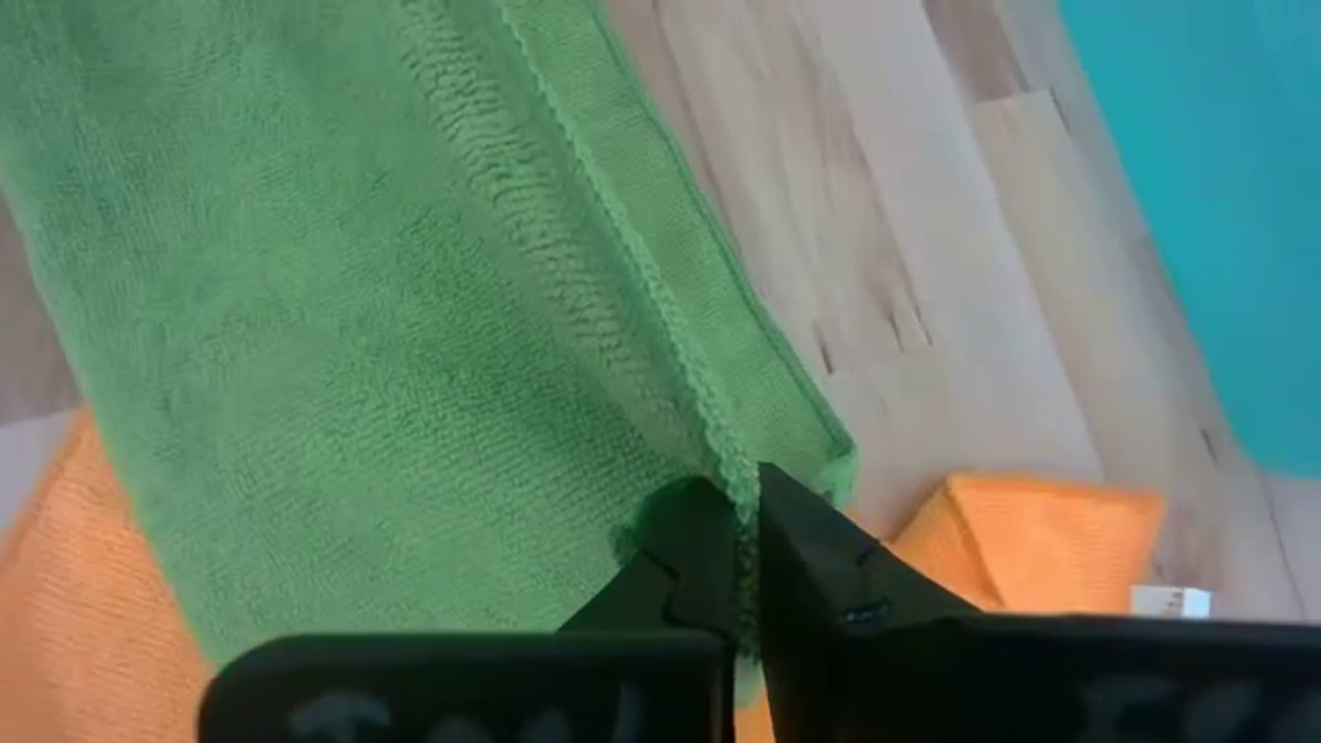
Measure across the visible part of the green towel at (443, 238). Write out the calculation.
Physical span ≈ 17.5 cm
Endpoints: (91, 401), (668, 134)
Apparent span = √((668 - 91)² + (401 - 134)²) = 636 px
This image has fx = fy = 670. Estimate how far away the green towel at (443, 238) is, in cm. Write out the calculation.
Depth = focal length · physical span / apparent span = 670 · 17.5 / 636 = 18.4 cm
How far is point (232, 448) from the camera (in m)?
0.17
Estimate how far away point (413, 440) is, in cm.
17.5
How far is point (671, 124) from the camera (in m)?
0.21
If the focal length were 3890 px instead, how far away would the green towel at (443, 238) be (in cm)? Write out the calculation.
Depth = focal length · physical span / apparent span = 3890 · 17.5 / 636 = 107.0 cm
